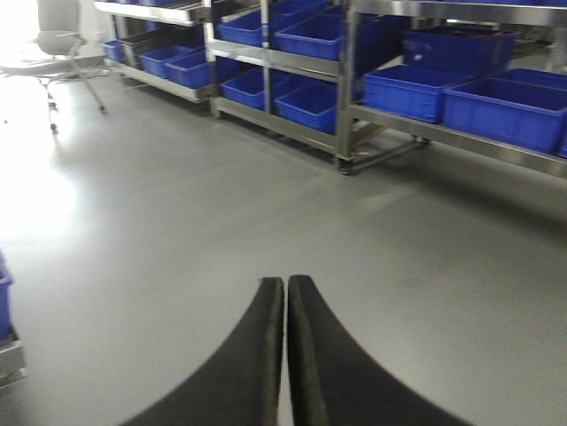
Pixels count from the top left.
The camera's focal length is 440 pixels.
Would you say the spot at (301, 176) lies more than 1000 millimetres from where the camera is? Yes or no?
yes
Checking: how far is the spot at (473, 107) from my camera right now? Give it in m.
1.788 metres
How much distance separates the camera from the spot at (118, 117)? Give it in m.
3.412 metres
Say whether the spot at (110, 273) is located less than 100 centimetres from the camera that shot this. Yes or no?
no
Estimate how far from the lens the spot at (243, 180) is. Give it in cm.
237.8 centimetres
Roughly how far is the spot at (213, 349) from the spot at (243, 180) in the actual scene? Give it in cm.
120.7 centimetres
